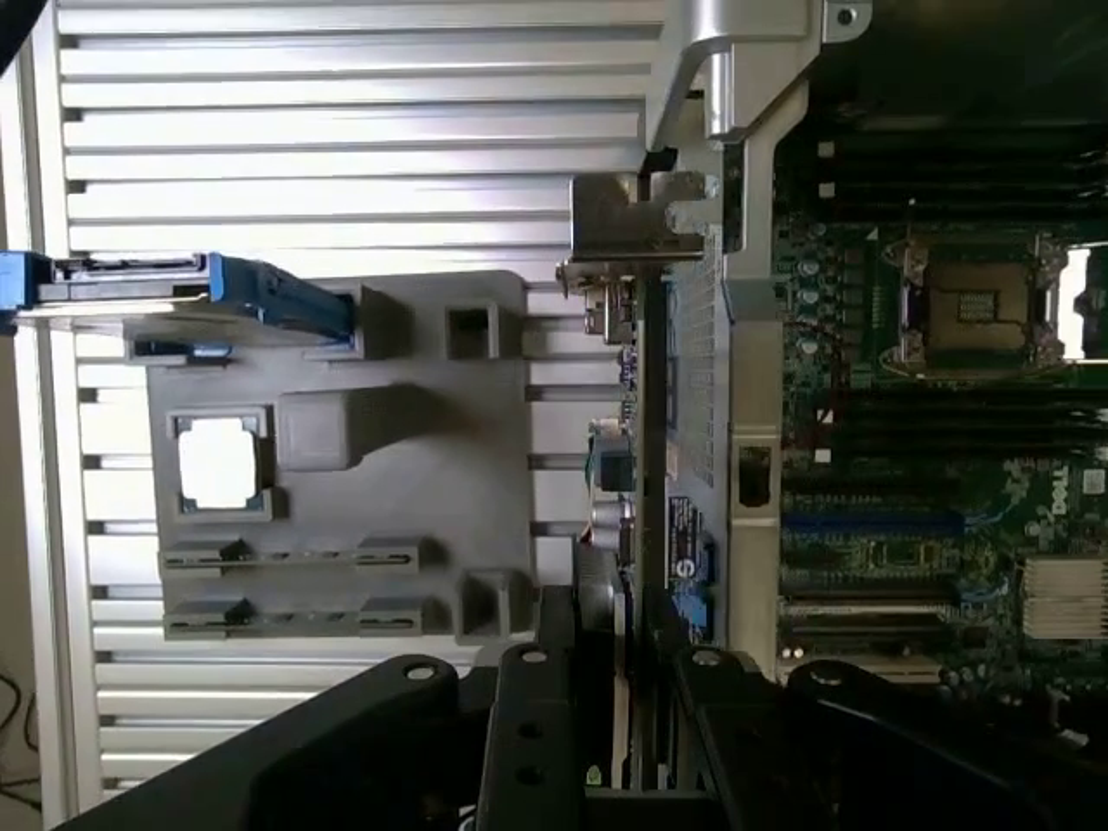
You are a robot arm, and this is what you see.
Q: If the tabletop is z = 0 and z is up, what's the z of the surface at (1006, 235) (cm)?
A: 2.2 centimetres
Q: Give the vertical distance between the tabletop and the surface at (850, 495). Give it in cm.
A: 2.1 centimetres
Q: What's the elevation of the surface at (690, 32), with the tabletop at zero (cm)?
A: 16.6 centimetres
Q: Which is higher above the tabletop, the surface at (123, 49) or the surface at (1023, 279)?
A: The surface at (1023, 279)
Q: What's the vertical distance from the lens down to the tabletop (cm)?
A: 39.2 centimetres
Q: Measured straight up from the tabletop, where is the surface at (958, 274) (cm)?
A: 2.3 centimetres
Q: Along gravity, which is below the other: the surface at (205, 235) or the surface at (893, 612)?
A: The surface at (205, 235)
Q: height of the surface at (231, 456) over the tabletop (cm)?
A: 2.3 centimetres
